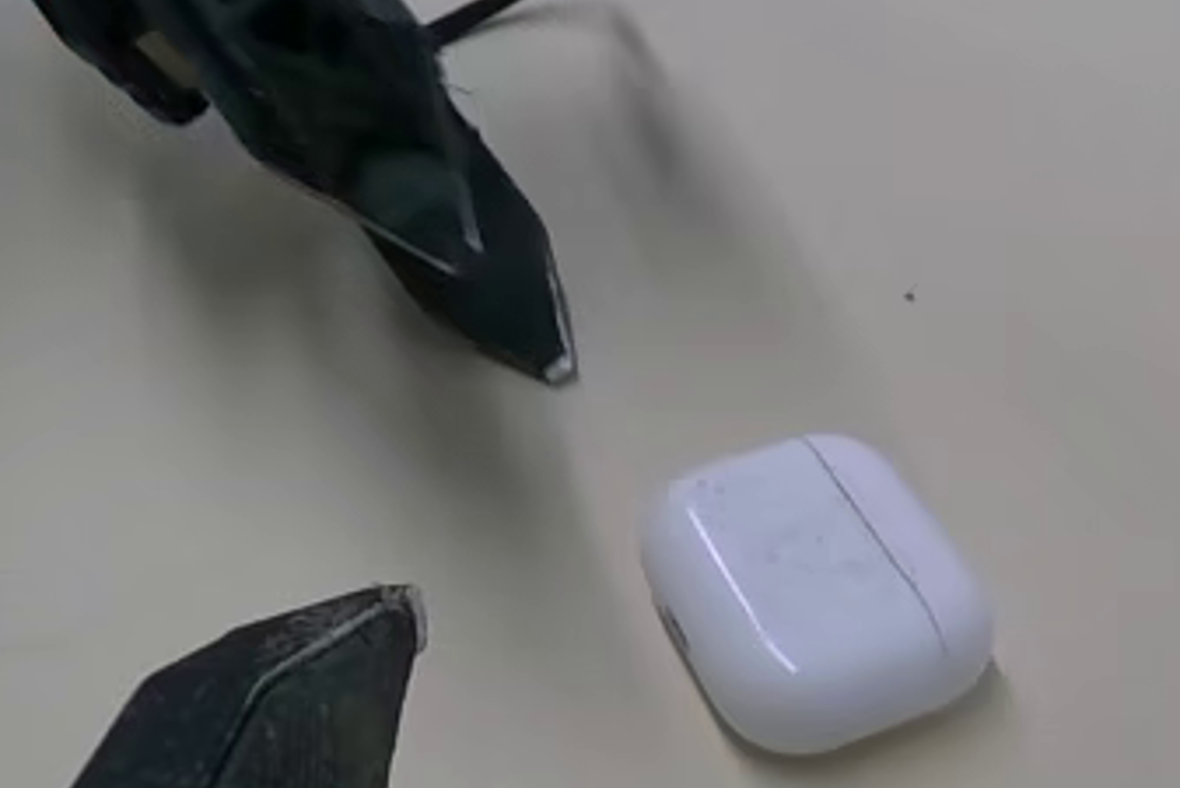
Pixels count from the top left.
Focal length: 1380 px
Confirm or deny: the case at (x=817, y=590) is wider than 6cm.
No.
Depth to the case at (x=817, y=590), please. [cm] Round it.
22cm.
